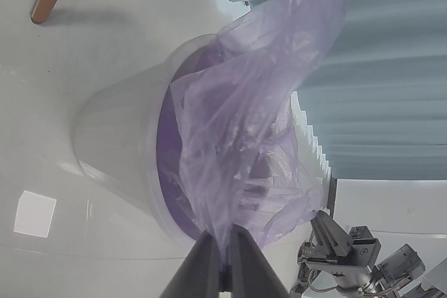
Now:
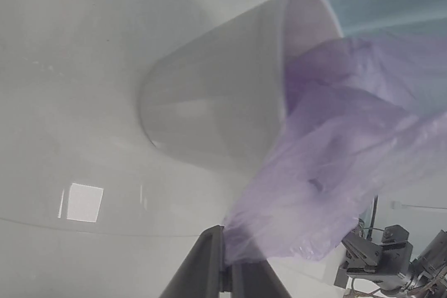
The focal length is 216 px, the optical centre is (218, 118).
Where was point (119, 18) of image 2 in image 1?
[63, 49]
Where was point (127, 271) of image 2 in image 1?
[58, 287]
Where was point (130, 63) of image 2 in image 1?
[69, 93]
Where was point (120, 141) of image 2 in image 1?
[54, 167]
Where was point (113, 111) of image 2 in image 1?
[50, 139]
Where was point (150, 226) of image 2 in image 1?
[81, 247]
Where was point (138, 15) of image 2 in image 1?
[82, 47]
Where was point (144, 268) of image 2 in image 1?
[75, 287]
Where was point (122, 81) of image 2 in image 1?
[60, 110]
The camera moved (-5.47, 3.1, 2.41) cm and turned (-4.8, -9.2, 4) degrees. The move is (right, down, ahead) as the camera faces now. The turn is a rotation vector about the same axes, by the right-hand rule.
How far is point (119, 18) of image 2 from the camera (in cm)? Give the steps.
Same point in image 1: (63, 49)
Lens distortion: too large to triangulate
Estimated depth ≈ 28.2 cm
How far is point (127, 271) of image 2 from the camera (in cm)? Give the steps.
Same point in image 1: (58, 287)
Lens distortion: too large to triangulate
Estimated depth ≈ 27.6 cm
